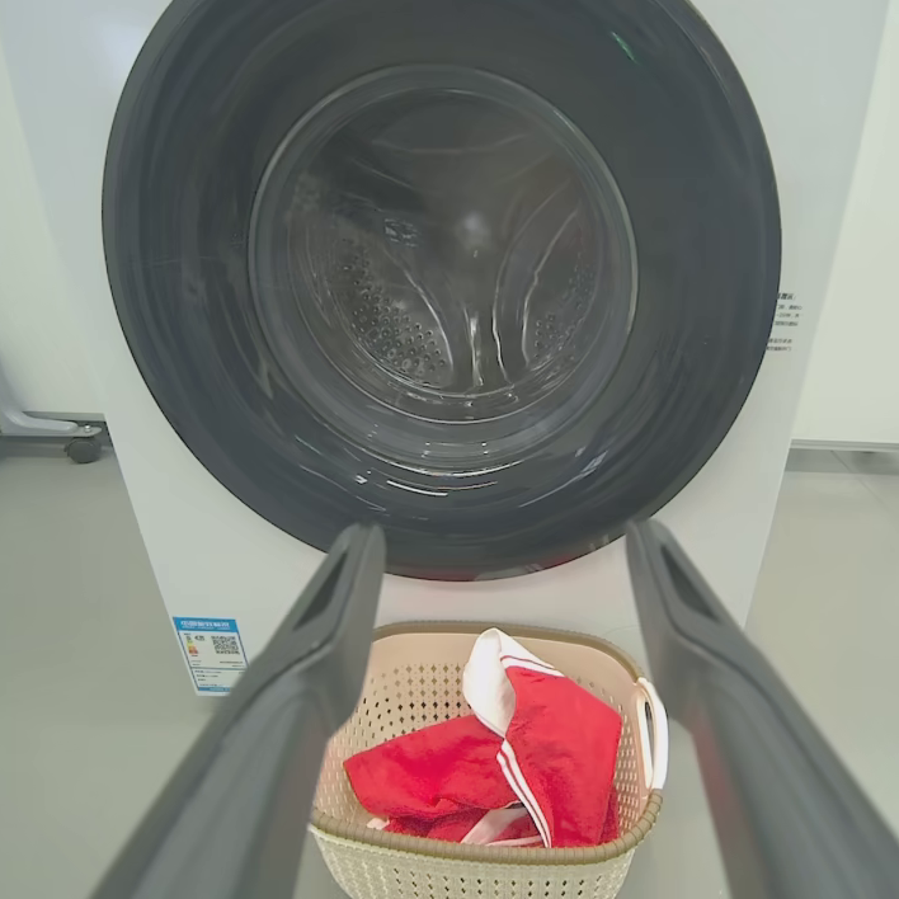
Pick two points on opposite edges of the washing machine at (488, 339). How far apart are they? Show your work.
Real size ≈ 51.1 cm
Edges: (88, 339), (809, 339)
Apparent size = 809 - 88 = 721 px
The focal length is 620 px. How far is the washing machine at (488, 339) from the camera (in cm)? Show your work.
Depth = focal length · real size / apparent size = 620 · 51.1 / 721 = 43.9 cm
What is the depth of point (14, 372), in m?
0.999
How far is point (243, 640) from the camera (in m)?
0.558
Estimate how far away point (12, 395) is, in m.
1.019
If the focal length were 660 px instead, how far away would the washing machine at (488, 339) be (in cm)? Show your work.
Depth = focal length · real size / apparent size = 660 · 51.1 / 721 = 46.8 cm
